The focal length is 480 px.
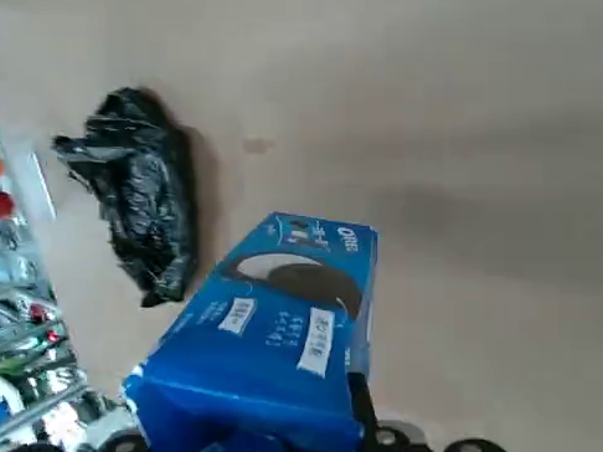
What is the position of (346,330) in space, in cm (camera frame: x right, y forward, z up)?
(1.4, 14.7, -3.2)

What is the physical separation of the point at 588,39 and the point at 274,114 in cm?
37.4

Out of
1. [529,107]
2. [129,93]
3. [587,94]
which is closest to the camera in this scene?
[587,94]

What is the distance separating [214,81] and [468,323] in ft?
1.579

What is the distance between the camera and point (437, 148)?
512 mm

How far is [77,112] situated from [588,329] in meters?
0.985

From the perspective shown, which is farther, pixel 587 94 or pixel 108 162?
pixel 108 162

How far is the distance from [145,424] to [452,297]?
1.617ft

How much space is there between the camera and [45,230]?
52.61 inches

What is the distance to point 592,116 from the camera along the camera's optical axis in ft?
1.343

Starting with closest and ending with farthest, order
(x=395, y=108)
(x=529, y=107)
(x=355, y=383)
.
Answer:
(x=355, y=383), (x=529, y=107), (x=395, y=108)

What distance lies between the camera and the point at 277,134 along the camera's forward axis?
655mm

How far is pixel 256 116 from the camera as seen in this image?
67.0cm

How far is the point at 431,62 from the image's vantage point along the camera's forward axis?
487mm

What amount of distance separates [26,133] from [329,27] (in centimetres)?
98.2

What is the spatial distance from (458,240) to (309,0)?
12.78 inches

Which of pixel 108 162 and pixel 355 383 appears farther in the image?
pixel 108 162

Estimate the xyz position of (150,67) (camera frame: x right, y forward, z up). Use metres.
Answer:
(-0.249, 0.792, 0.262)

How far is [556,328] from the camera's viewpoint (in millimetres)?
487

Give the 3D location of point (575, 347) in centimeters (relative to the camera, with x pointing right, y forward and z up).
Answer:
(27.8, 48.1, -12.3)

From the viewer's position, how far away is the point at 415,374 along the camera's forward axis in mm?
630

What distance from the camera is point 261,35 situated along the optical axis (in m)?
0.620
